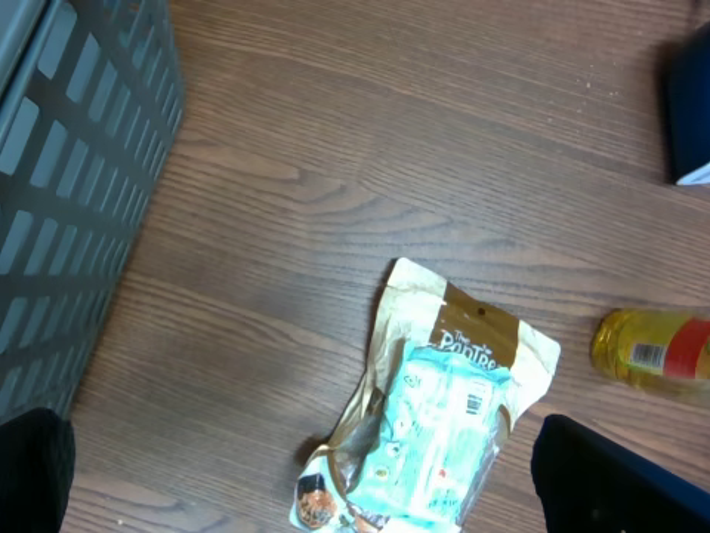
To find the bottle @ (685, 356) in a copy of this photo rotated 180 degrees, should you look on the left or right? Left.
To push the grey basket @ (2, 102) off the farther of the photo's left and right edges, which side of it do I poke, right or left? Left.
